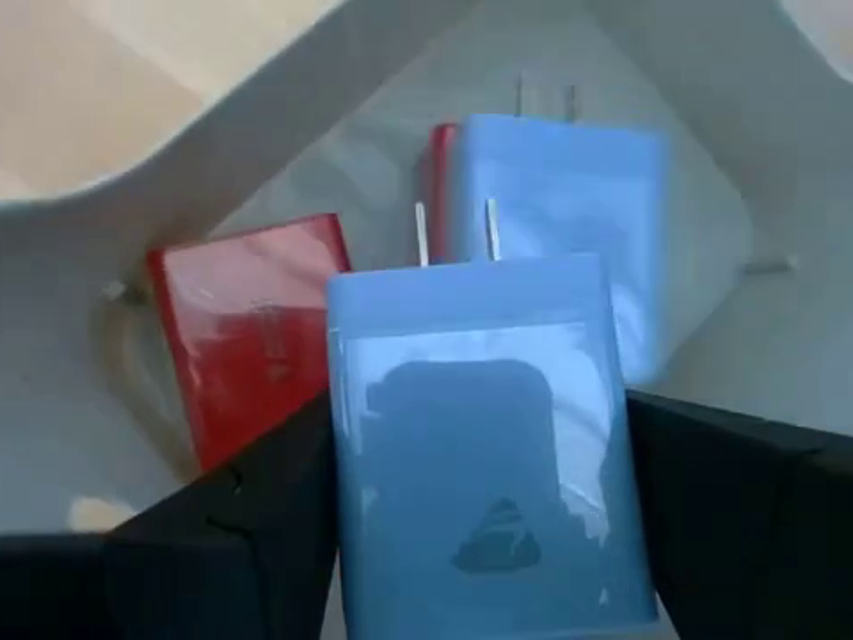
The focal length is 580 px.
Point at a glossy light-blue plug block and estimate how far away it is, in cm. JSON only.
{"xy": [493, 552], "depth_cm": 7.8}
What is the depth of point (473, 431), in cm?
8.1
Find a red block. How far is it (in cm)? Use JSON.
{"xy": [240, 283], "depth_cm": 13.1}
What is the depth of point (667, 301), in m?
0.184
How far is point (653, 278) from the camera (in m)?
0.125
